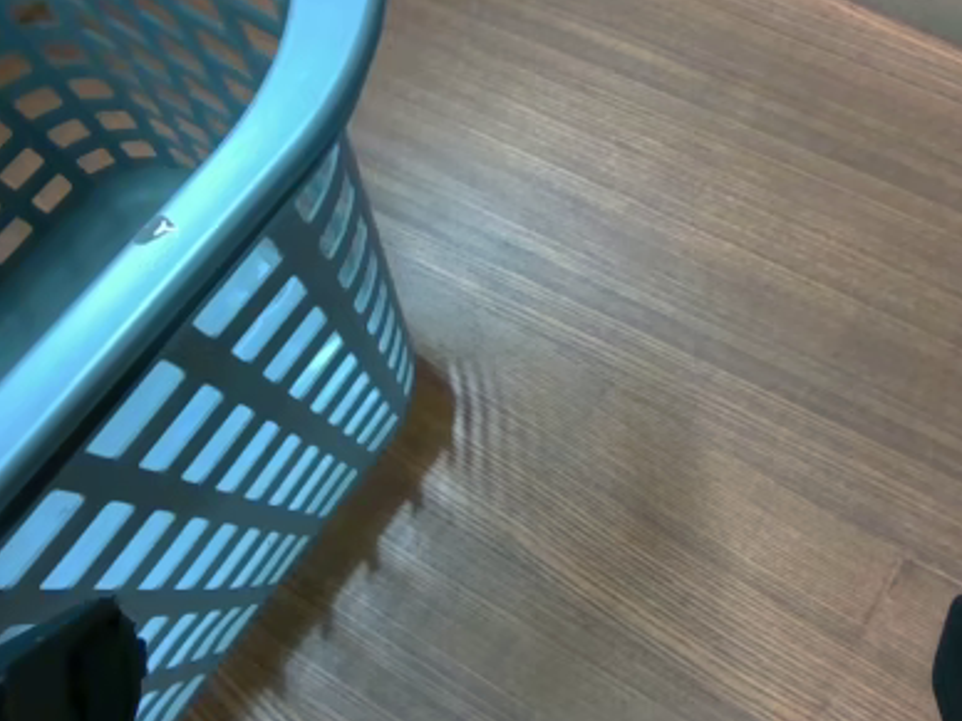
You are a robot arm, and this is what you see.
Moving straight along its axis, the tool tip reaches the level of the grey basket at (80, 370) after 0.05 metres.
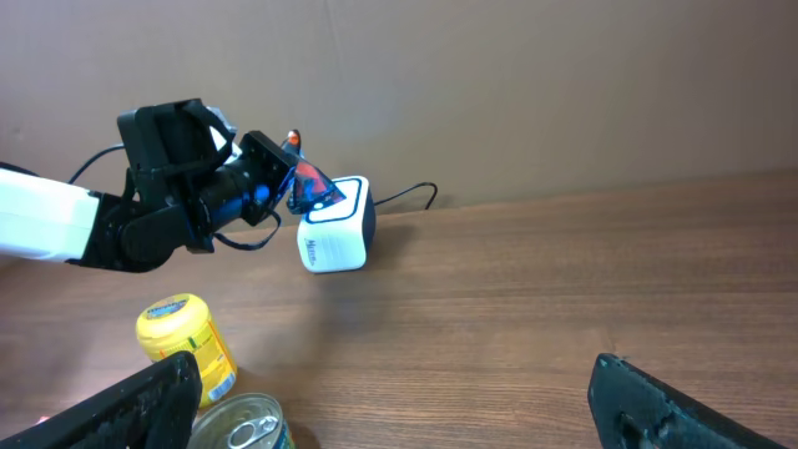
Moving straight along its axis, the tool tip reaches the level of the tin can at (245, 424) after 0.13 metres.
